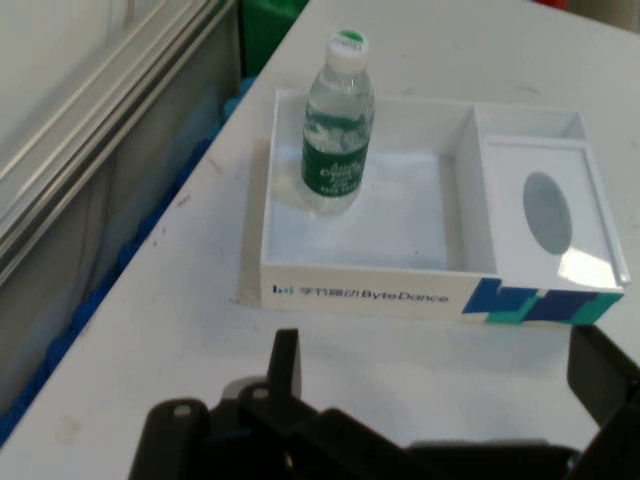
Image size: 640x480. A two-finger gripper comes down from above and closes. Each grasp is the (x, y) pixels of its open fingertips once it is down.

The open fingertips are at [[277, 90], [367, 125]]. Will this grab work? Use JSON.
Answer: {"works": false, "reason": "misses"}

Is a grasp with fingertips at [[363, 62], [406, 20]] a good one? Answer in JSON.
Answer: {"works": false, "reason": "finger_hits_object"}

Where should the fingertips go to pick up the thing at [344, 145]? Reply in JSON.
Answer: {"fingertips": [[308, 75], [379, 82]]}

